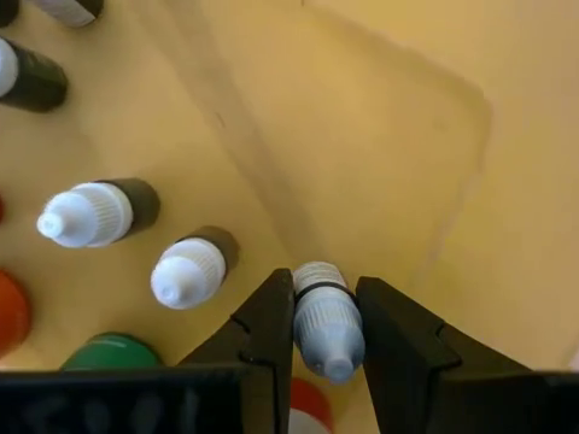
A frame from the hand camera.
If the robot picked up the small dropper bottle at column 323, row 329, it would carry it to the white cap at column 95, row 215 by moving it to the left in the frame.
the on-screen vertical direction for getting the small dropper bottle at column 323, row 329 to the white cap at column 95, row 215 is up
